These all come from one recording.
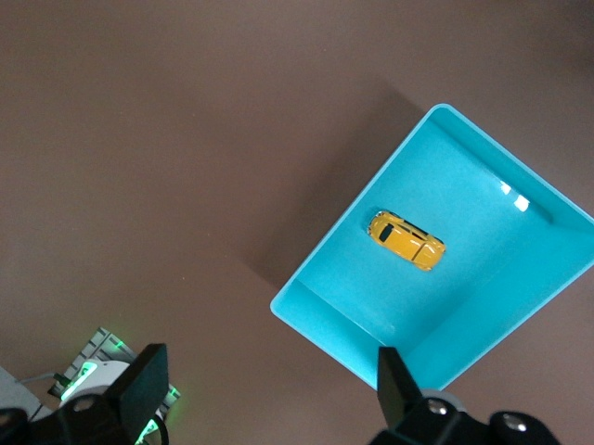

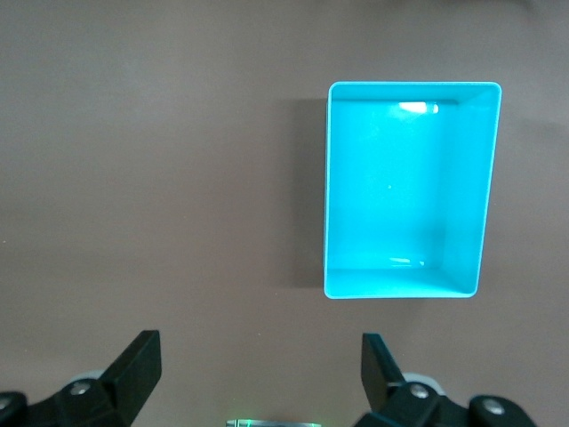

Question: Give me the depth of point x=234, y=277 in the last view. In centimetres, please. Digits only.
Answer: 63.9

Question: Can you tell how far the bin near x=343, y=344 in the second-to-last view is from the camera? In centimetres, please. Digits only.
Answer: 49.5

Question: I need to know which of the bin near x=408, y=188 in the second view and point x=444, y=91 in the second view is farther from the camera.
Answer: bin near x=408, y=188 in the second view

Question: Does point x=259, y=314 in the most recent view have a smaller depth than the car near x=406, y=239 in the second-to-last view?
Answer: No

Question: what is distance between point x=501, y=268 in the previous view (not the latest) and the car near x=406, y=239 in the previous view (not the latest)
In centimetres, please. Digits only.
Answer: 14.1

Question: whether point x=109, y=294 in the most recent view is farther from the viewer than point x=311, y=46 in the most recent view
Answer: Yes

